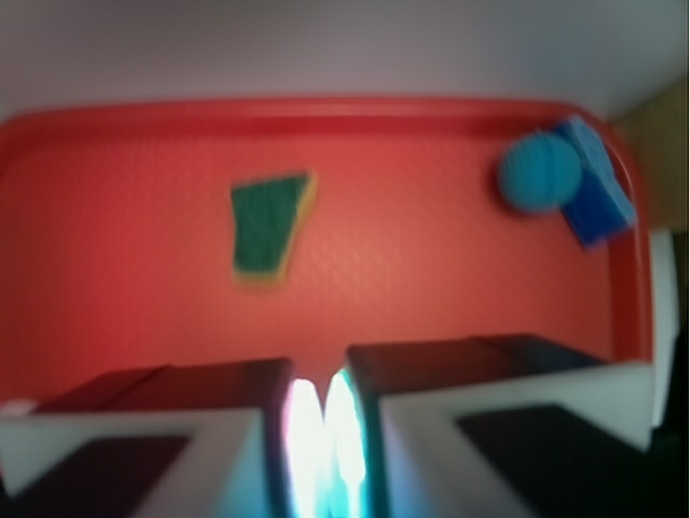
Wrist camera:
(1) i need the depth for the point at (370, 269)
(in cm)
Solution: Close to 19.5 cm.
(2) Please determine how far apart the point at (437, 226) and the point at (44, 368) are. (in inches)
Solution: About 9.2 in.
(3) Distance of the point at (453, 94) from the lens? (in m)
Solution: It's 0.202 m away.
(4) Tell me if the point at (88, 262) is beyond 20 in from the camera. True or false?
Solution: False
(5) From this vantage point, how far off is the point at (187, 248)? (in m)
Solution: Estimated at 0.192 m.
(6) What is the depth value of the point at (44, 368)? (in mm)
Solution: 186 mm or so.
